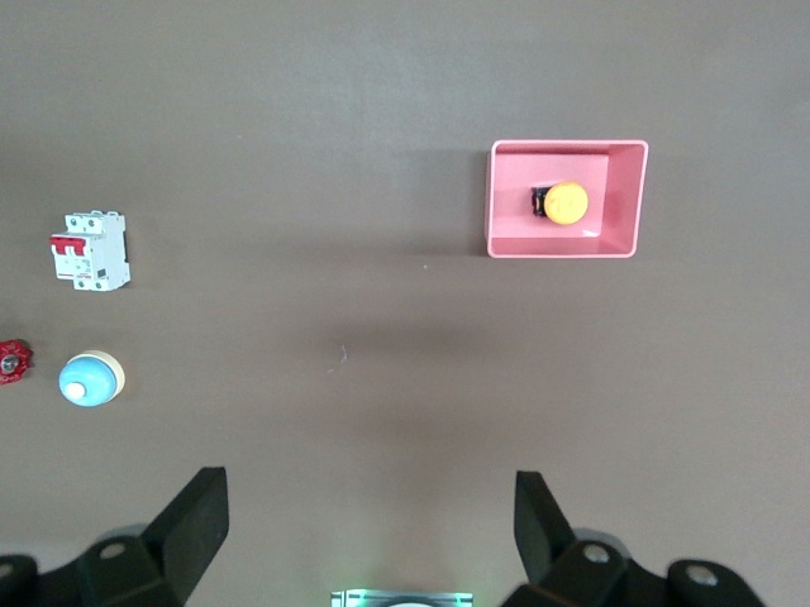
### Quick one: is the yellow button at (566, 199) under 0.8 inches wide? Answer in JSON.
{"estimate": false}

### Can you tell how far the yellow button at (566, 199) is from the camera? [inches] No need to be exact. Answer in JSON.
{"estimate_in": 18}

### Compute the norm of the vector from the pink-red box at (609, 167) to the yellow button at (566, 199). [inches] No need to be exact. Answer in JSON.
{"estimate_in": 4}

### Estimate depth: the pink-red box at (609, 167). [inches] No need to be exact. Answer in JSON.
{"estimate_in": 20}

